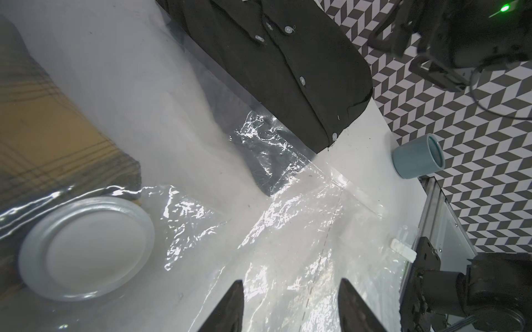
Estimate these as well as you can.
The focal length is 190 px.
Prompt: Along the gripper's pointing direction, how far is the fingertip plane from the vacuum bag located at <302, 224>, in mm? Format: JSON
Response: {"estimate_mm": 126}

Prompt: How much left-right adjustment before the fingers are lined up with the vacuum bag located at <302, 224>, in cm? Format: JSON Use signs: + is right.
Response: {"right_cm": 3.7}

